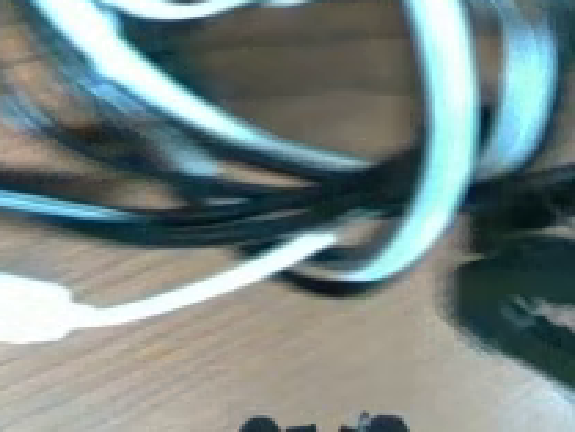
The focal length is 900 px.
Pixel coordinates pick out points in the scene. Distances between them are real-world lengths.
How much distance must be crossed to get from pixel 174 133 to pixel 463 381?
13.0 centimetres

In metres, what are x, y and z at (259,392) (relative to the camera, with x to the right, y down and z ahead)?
(-0.007, 0.044, 0.232)

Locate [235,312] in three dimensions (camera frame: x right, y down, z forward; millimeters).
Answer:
(-13, 24, 228)

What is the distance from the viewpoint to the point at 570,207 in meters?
0.175

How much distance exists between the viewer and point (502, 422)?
29.2cm

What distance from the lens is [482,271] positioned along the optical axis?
169 millimetres

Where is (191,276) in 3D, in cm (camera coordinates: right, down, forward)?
(-2.3, 1.4, 22.1)

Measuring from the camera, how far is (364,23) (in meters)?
0.262

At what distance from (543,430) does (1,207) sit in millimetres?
200

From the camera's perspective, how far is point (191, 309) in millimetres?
220

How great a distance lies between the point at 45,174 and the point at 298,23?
3.38 inches

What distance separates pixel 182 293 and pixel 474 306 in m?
0.076

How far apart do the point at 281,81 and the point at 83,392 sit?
0.095 meters

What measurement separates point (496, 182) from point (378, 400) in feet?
0.332

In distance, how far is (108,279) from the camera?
20.7 cm

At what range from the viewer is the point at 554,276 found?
158 mm

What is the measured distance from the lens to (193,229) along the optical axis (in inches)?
8.19

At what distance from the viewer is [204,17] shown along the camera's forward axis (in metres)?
0.227
